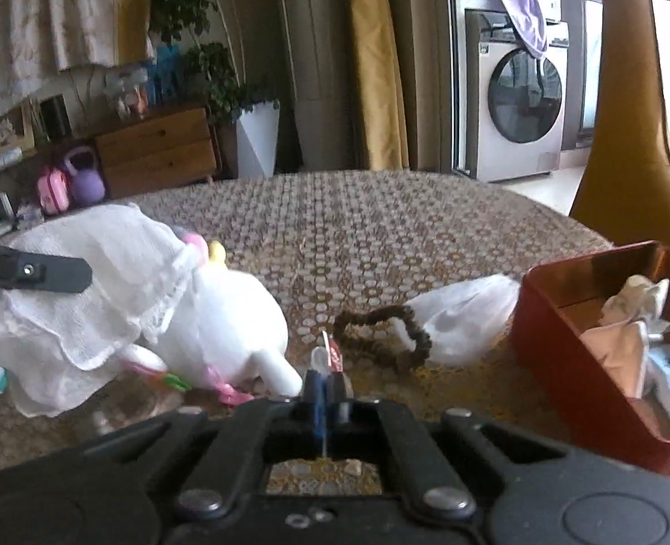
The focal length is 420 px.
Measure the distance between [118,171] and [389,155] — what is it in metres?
1.150

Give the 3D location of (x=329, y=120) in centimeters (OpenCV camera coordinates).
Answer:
(-2.0, -65.6, 172.6)

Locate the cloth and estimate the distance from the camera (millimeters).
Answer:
[109, 292], 190 millimeters

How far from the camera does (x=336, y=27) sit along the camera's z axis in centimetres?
148.8

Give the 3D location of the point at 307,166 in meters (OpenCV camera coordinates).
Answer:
(-0.131, -0.500, 1.928)

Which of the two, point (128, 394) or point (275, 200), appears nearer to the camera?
point (128, 394)

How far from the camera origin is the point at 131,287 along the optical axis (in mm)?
196

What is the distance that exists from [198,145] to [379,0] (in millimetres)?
953

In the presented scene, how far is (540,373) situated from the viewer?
274 mm

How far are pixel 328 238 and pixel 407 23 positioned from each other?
4.292 feet

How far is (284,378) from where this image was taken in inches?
10.32

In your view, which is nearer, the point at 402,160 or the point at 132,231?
the point at 132,231

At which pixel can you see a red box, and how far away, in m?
(547, 315), 0.259 m

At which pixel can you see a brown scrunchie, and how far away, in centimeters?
(384, 338), 33.4 centimeters

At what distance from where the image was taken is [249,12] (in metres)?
1.563

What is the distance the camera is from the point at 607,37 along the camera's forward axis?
54.7 centimetres

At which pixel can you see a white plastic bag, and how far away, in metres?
(463, 315), 0.327 metres

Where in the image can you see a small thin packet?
(326, 351)

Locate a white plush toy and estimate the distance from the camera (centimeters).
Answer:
(234, 325), 25.6 centimeters

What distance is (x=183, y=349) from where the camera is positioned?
0.812 feet

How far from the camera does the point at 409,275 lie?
1.351 feet

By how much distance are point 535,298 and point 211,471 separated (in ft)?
0.868

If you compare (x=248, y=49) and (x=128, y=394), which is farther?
(x=248, y=49)
